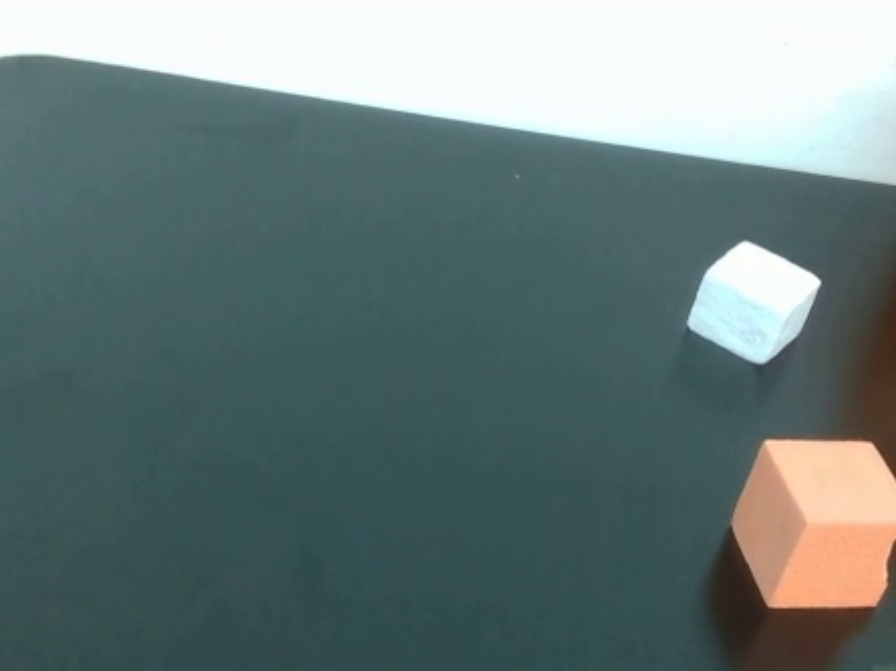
(1) Does a band rising from the image's bottom edge touch the white cube at column 756, row 299 before it touches the orange cube at column 824, row 510?
Solution: No.
(2) After a quarter turn to the left, which edge would the orange cube at column 824, row 510 be closer to, the top or bottom?
Solution: Top.
(3) If I push the white cube at column 756, row 299 from its left side, will it move toward the centre or away from the centre of the photo?
Solution: Away from the centre.
